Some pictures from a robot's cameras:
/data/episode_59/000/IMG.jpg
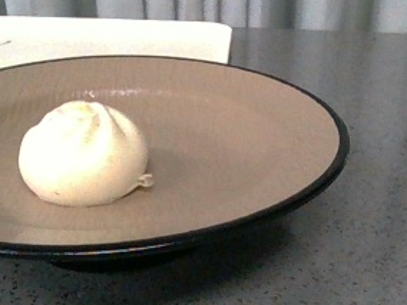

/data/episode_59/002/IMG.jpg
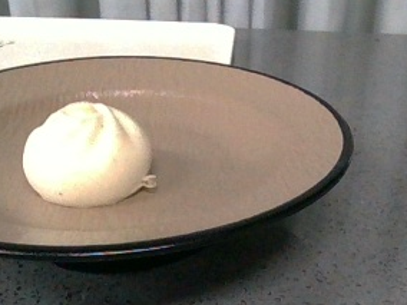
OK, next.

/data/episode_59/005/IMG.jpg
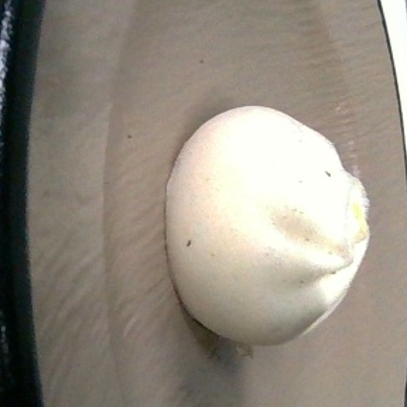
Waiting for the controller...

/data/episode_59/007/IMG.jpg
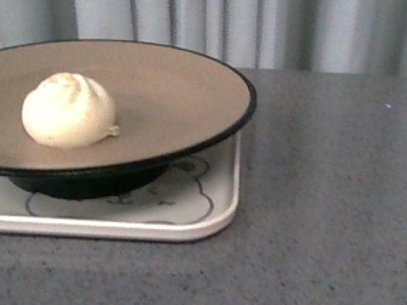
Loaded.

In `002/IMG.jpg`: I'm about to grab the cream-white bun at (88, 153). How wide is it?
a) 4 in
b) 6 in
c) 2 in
c)
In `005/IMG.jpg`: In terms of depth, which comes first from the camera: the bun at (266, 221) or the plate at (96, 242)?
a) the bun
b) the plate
b)
